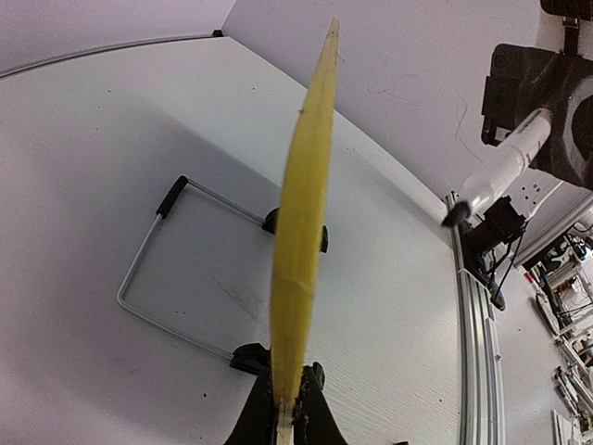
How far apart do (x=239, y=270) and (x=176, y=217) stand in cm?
7.7

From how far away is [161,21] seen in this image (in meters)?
0.520

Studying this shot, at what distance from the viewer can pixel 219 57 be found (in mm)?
586

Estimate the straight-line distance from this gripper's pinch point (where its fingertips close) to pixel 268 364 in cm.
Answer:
14.9

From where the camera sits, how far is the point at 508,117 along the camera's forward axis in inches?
6.01

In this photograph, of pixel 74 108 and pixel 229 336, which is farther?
pixel 74 108

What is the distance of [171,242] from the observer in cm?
26.3

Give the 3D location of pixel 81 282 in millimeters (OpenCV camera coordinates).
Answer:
(-153, 48, 195)

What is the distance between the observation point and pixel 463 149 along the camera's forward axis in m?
0.689

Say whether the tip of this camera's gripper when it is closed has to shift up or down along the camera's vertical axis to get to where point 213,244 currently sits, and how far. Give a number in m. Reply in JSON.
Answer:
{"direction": "up", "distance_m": 0.026}

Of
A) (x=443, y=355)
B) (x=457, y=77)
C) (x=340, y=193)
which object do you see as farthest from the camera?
(x=457, y=77)

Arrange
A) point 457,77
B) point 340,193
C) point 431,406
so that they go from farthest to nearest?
point 457,77, point 340,193, point 431,406

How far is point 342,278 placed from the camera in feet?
1.150

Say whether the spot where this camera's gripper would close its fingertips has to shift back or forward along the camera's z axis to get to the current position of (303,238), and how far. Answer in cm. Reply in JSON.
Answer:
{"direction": "back", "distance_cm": 5.0}

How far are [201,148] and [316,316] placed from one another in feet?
0.764

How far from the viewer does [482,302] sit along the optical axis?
19.24 inches

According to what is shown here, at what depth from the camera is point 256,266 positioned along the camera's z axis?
0.975 ft

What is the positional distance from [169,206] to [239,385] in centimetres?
17.0

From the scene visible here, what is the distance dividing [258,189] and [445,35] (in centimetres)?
58.1

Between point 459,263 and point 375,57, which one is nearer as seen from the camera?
point 459,263

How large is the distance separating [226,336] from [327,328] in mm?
105

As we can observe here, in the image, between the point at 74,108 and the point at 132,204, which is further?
the point at 74,108

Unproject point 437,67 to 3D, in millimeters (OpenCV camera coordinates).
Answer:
(345, -346, 619)

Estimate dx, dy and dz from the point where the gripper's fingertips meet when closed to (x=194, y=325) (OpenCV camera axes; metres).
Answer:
(-0.073, 0.032, 0.132)

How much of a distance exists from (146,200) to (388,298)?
299mm

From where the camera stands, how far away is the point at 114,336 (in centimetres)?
18.6

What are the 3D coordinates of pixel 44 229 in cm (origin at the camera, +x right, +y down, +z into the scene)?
(-19.4, 1.0, 19.9)
